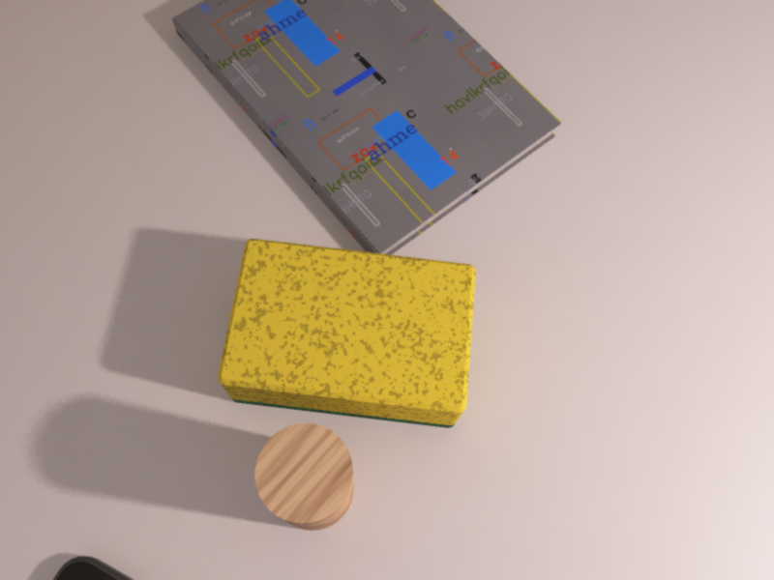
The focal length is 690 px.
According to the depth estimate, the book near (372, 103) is 0.379 metres from the camera.
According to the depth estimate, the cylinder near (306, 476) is 0.257 metres from the camera.
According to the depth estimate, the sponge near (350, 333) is 0.303 metres from the camera.
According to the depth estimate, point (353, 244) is 0.362 metres from the camera.
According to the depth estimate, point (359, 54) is 0.391 metres from the camera.
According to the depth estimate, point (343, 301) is 0.309 metres from the camera.
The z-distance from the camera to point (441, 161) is 0.367 metres.
